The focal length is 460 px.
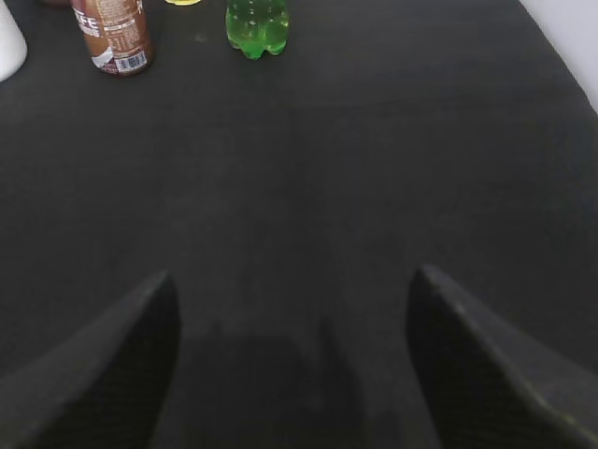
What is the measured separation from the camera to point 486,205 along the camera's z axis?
327mm

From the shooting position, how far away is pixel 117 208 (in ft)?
1.06

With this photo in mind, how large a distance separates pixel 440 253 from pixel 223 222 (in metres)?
0.15

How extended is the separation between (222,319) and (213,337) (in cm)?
1.2

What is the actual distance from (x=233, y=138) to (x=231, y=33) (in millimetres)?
107

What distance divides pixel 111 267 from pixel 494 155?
28.6 cm

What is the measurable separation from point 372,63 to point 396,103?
0.05 metres

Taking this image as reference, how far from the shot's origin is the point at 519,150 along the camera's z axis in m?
0.35

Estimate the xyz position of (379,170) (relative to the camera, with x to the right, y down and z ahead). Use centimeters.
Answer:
(5.9, -2.8, 34.3)

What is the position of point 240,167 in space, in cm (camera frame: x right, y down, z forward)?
(-4.5, -3.0, 34.4)

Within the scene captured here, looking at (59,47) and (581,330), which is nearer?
(581,330)

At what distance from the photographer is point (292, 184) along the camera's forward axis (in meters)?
0.34

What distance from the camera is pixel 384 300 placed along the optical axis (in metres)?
0.29

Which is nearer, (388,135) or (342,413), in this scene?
(342,413)

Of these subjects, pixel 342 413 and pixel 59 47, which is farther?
pixel 59 47

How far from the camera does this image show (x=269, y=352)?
0.885ft

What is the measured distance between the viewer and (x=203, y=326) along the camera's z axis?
278 millimetres

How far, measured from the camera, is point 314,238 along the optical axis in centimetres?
31.2

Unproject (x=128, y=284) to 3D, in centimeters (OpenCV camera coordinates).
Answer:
(-10.9, 4.9, 29.2)

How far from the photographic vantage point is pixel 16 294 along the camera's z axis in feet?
0.95

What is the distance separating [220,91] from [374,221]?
17.6 cm
